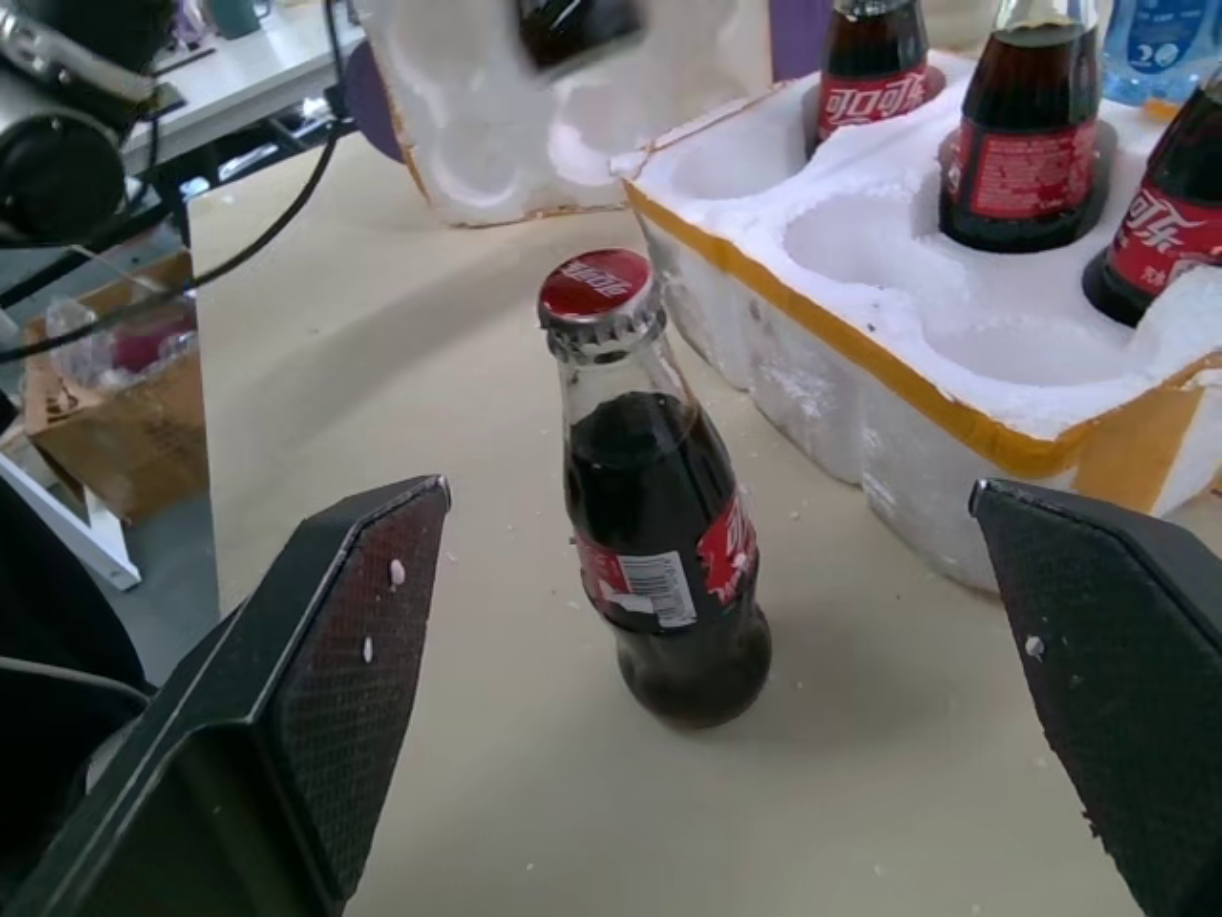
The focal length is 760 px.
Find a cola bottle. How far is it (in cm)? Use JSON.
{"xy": [669, 553], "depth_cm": 20.5}
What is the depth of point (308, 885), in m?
0.064
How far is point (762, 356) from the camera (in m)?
0.320
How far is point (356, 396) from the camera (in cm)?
46.1
